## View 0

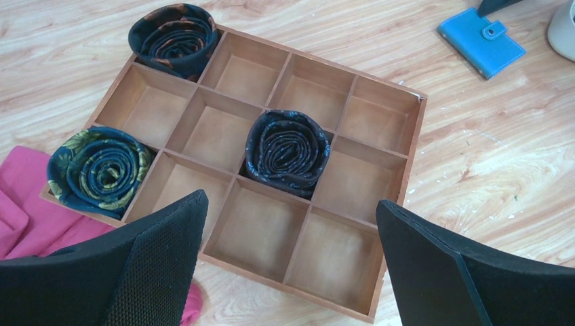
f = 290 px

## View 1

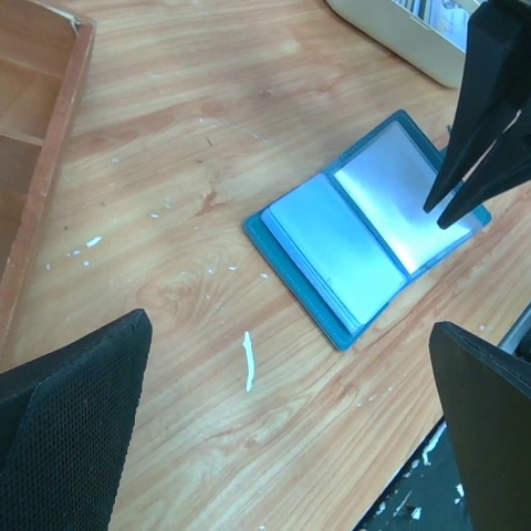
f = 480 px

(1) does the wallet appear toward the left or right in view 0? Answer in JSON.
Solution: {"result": "right"}
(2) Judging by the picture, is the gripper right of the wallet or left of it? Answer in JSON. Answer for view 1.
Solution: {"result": "left"}
